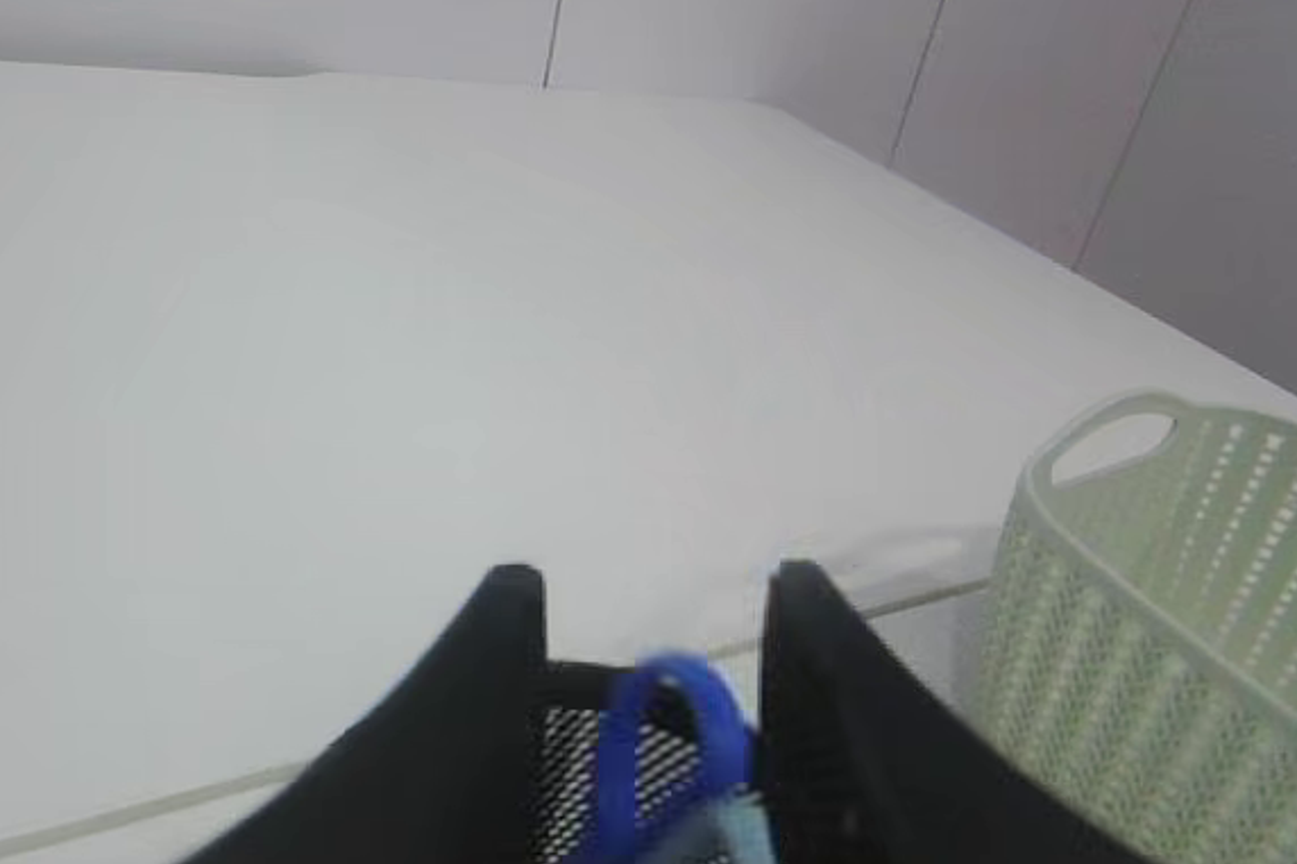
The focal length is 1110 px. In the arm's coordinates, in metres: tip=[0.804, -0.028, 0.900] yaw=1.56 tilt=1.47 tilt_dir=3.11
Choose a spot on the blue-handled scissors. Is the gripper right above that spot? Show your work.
Blue-handled scissors: at (663, 749)
Where the gripper would land: below the image
Gap right in the image ≈ 0.017 m
Gap up in the image ≈ 0.041 m
Image right, in the arm's axes = (cos(yaw), sin(yaw)) = (cos(1.56), sin(1.56)) = (0.011, 1.000)
Image up, in the arm's axes = (-sin(yaw), cos(yaw)) = (-1.000, 0.011)
Move = gap right × image right + gap up × image up = 0.017 × (0.011, 1.000) + 0.041 × (-1.000, 0.011) = (-0.041, 0.017) m
New position = tip + move = (0.804, -0.028) + (-0.041, 0.017) = (0.763, -0.011) m
Length of the move = √((-0.041)² + 0.017²) = 0.044 m
Lined up (within 0.02 m)? 0.044 ≥ 0.02, so no
